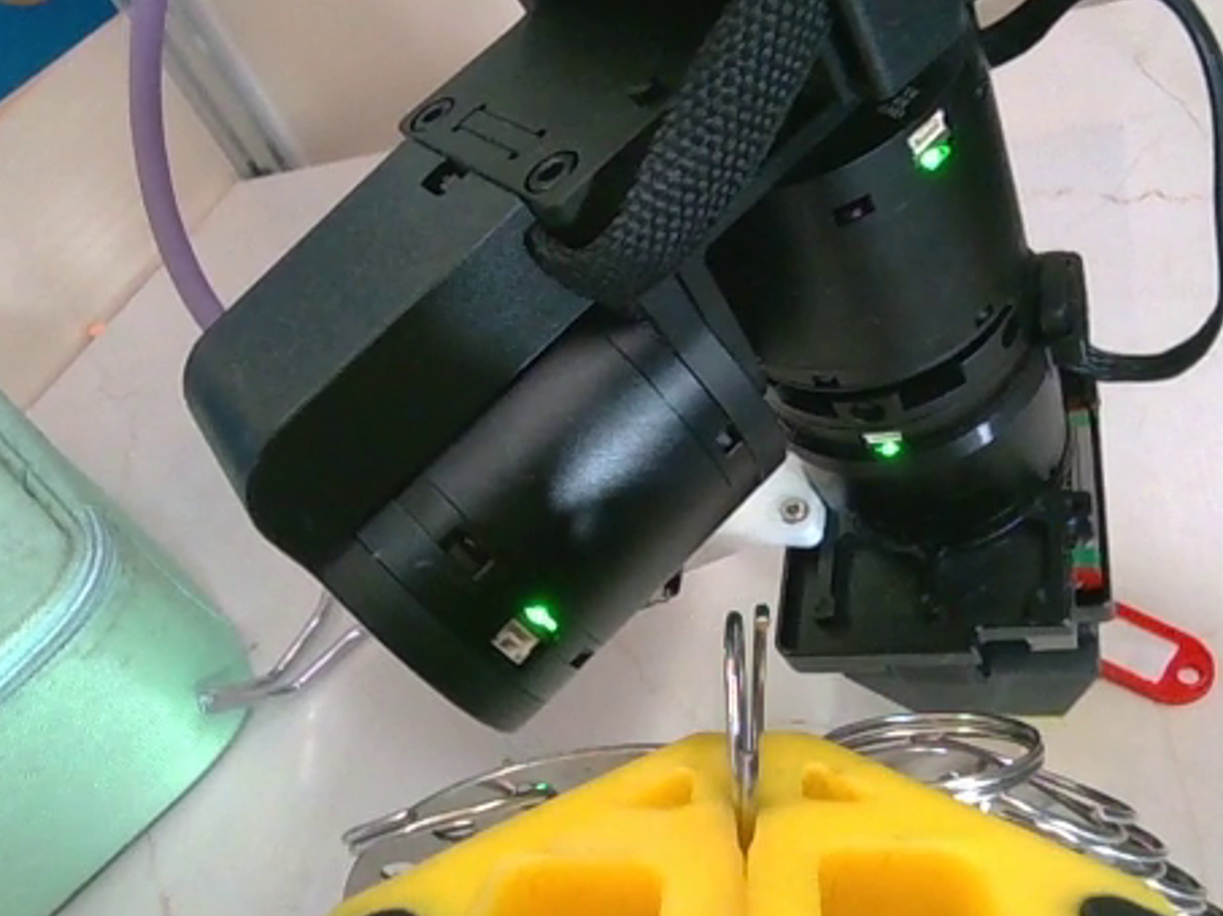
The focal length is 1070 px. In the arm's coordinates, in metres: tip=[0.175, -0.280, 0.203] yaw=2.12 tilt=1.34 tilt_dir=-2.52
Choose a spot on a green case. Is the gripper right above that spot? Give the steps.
Green case: at (44, 649)
Where the gripper would land: below the picture
Gap right in the picture ≈ -0.253 m
Gap up in the picture ≈ 0.146 m
Picture right, in the arm's axes = (cos(yaw), sin(yaw)) = (cos(2.12), sin(2.12)) = (-0.522, 0.853)
Picture up, in the arm's axes = (-sin(yaw), cos(yaw)) = (-0.853, -0.522)
Move = gap right × picture right + gap up × picture up = -0.253 × (-0.522, 0.853) + 0.146 × (-0.853, -0.522) = (0.008, -0.292) m
Target = tip + move = (0.175, -0.280) + (0.008, -0.292) = (0.183, -0.572) m
Distance to move = √(0.008² + (-0.292)²) = 0.292 m
Lined up (within 0.02 m)? 0.292 ≥ 0.02, so no
